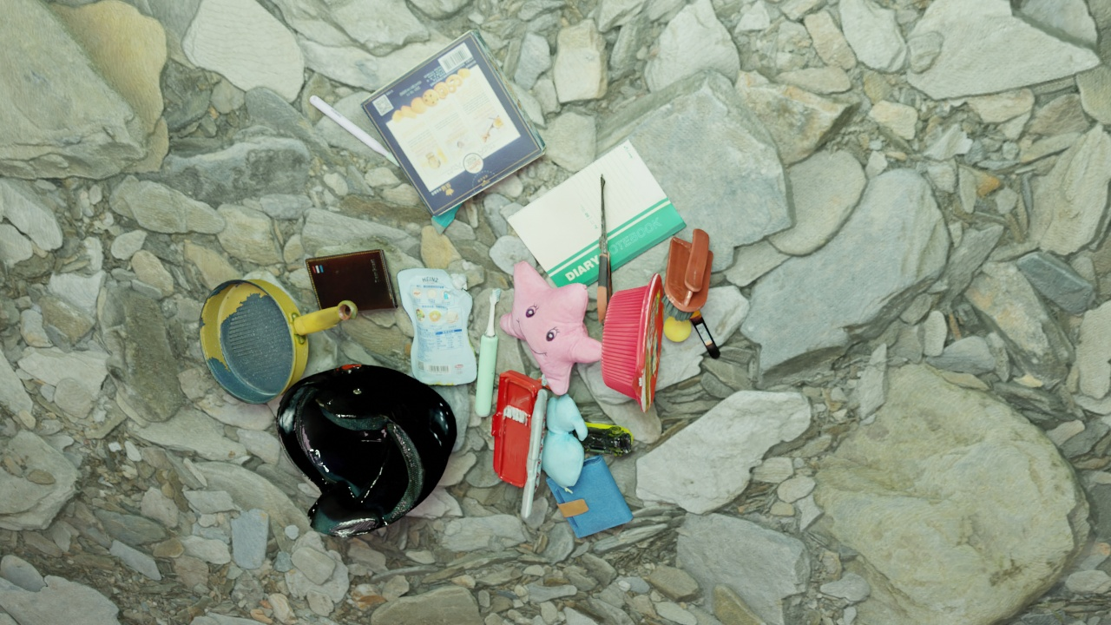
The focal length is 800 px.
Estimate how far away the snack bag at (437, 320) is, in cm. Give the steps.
Edge pixels: (431, 268), (449, 385)
Physical size parallel to the image plane ≈ 18.3 cm
Apparent size = √((449 − 431)² + (385 − 268)²) = 118 px
Distance = focal length × physical size ÷ apparent size = 800 × 18.3 ÷ 118 = 124.1 cm
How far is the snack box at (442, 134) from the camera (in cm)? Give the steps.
Edge pixels: (416, 65), (493, 185)
Physical size parallel to the image plane ≈ 19.0 cm
Apparent size = √((493 − 416)² + (185 − 65)²) = 143 px
Distance = focal length × physical size ÷ apparent size = 800 × 19.0 ÷ 143 = 106.3 cm
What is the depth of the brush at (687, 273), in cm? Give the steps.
Edge pixels: (694, 229), (683, 319)
Physical size parallel to the image plane ≈ 12.2 cm
Apparent size = √((694 − 683)² + (319 − 229)²) = 91 px
Distance = focal length × physical size ÷ apparent size = 800 × 12.2 ÷ 91 = 107.3 cm
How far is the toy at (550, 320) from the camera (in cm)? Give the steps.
Edge pixels: (515, 264), (594, 362)
Physical size parallel to the image plane ≈ 18.3 cm
Apparent size = √((594 − 515)² + (362 − 264)²) = 126 px
Distance = focal length × physical size ÷ apparent size = 800 × 18.3 ÷ 126 = 116.2 cm
